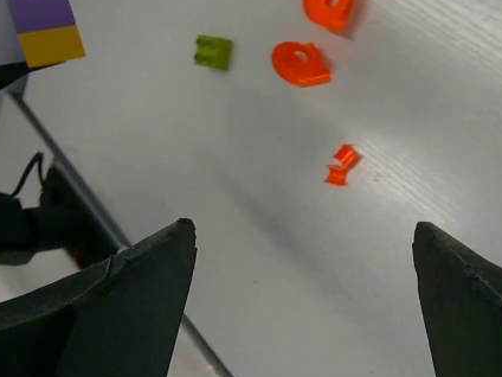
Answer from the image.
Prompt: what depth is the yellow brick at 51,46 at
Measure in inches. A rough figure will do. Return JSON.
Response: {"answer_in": 11}

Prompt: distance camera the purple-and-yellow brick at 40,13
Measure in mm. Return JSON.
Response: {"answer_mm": 275}

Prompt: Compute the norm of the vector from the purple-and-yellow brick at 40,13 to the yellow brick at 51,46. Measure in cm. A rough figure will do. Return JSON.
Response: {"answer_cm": 2}

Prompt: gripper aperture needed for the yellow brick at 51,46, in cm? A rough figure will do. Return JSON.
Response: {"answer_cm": 2}

